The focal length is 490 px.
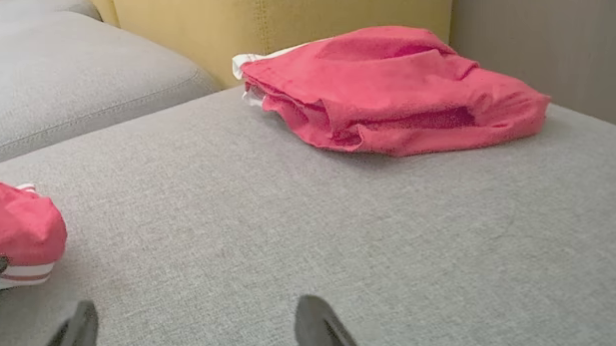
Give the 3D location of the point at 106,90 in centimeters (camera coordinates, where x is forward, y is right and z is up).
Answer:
(67.5, -27.6, 11.9)

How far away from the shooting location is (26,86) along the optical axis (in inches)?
27.12

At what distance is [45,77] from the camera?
2.354ft

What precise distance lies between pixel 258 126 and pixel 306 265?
0.182 metres

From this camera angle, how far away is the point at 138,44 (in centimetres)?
85.6

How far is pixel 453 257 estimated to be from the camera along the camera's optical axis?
0.810ft

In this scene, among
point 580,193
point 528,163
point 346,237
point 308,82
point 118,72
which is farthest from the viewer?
point 118,72

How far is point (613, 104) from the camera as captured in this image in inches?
28.81

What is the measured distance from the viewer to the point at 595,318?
214mm

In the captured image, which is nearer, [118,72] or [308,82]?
[308,82]

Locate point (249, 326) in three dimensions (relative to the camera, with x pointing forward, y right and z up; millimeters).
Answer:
(208, -24, -66)

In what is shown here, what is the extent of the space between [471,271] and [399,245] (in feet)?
0.112

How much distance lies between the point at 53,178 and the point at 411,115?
25.4 cm

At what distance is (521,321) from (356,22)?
1.858 ft

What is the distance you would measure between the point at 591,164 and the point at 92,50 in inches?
29.93

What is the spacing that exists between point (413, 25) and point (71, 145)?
514 millimetres

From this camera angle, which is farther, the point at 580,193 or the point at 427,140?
the point at 427,140

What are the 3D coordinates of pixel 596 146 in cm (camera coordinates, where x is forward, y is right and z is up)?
(33.9, 16.6, 1.3)

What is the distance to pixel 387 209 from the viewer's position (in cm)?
28.2

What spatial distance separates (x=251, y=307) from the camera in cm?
21.8

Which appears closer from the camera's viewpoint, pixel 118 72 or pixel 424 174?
pixel 424 174

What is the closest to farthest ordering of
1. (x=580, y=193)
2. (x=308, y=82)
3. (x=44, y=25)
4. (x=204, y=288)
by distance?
(x=204, y=288) → (x=580, y=193) → (x=308, y=82) → (x=44, y=25)

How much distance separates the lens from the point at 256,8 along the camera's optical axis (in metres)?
0.677
